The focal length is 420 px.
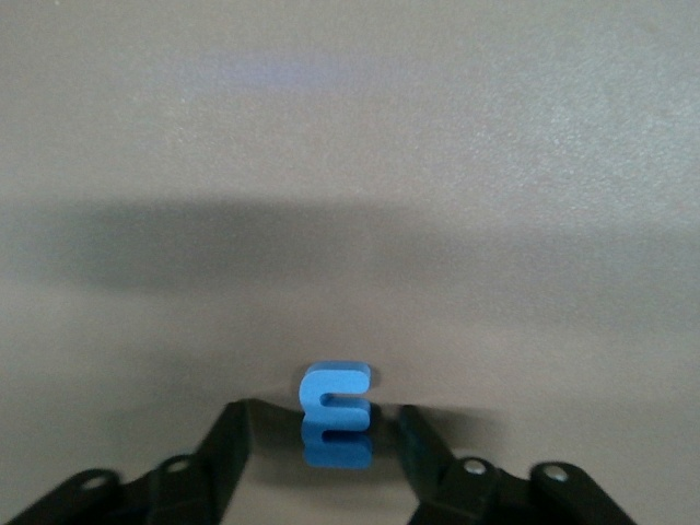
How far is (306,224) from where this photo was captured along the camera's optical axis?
5.61 inches

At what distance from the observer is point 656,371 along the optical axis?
0.137 metres

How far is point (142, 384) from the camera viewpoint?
6.33 inches

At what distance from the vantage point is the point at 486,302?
140 mm

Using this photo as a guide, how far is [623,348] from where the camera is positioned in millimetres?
137

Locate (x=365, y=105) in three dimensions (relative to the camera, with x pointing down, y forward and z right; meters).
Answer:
(-0.050, 0.134, 0.004)

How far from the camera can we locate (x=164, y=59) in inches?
5.48

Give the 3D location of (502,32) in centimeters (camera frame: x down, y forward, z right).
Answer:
(-7.0, 12.6, 4.5)

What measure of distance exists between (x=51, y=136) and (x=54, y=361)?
0.086 m

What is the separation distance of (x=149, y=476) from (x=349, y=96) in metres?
0.126

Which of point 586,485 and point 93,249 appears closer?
point 586,485

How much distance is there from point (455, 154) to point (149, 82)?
0.104 m

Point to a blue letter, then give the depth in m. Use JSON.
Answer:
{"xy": [336, 413], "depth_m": 0.145}

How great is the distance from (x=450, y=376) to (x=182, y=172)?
0.380 ft

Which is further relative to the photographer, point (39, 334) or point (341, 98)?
point (39, 334)

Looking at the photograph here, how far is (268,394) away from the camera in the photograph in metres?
0.155

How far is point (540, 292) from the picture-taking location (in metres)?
0.137
